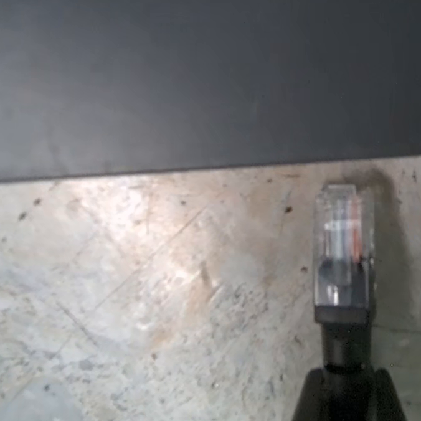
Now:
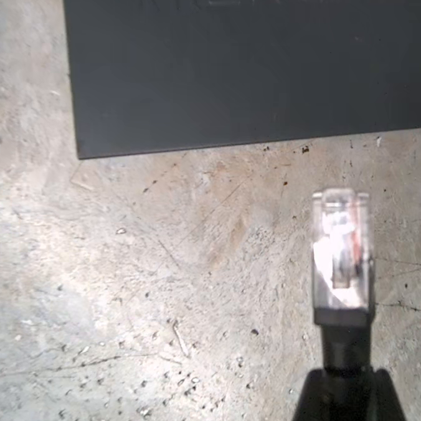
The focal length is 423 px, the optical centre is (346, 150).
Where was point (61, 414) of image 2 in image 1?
out of view
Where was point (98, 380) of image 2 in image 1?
out of view
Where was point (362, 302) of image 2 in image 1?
moved
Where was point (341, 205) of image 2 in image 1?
moved
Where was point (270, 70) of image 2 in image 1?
out of view
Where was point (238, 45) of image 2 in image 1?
out of view
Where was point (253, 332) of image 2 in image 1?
out of view
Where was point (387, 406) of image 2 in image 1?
on the gripper
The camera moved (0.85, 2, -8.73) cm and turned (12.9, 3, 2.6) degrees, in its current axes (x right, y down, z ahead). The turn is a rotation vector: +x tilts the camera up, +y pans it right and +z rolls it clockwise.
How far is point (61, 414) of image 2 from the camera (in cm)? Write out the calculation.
Match in image 1: out of view, so can't triangulate
Depth by eye ≈ 16.1 cm
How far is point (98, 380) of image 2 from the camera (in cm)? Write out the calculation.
Match in image 1: out of view, so can't triangulate
Depth by eye ≈ 16.3 cm
